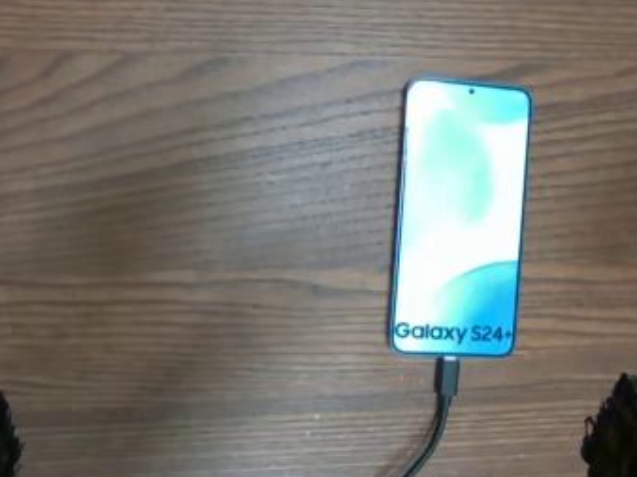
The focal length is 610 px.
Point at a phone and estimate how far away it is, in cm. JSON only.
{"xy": [466, 142], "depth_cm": 35.2}
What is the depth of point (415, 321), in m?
0.350
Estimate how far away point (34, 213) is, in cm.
32.6
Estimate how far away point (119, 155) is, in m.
0.333
